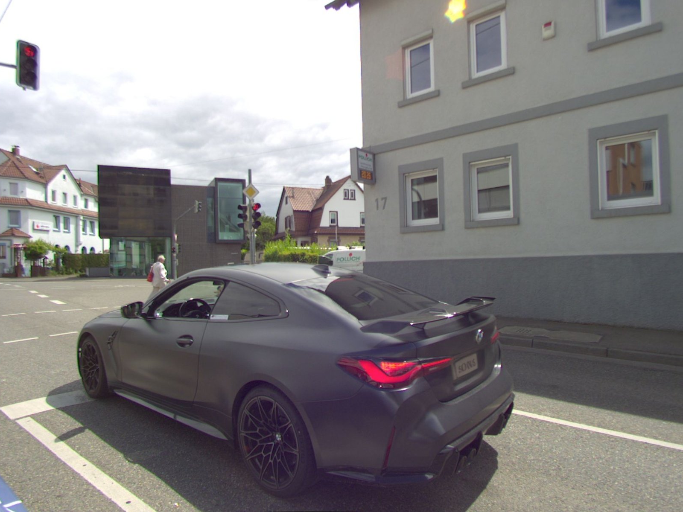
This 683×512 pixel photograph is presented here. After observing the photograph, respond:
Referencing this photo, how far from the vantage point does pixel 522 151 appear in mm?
9047

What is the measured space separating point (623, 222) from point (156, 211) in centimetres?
3760

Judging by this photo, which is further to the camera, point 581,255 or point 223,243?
point 223,243

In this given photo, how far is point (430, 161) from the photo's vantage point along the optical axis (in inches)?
404

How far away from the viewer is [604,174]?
8.31 m

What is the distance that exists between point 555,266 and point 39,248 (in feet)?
155

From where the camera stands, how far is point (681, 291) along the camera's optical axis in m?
7.44

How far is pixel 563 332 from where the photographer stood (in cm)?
787

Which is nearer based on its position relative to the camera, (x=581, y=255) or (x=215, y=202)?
(x=581, y=255)

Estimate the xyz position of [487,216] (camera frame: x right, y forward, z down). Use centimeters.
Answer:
(320, 959, -84)

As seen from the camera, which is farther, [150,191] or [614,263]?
[150,191]

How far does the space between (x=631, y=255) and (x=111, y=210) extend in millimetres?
38505

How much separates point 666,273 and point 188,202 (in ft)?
127

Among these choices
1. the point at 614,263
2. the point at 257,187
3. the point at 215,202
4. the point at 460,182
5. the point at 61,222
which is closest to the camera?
the point at 614,263

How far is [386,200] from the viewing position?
1101 centimetres

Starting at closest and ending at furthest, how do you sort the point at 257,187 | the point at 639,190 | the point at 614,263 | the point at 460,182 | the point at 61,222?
the point at 614,263 < the point at 460,182 < the point at 639,190 < the point at 257,187 < the point at 61,222

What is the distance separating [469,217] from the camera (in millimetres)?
9680

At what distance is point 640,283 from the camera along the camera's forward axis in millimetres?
7768

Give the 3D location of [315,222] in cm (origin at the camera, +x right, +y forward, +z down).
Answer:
(-284, 4611, -348)

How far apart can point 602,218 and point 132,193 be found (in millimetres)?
37930

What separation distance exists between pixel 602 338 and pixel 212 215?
37935mm

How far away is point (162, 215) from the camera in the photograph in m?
38.5

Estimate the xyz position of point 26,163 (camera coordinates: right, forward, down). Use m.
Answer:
(-36.67, 47.31, -10.47)
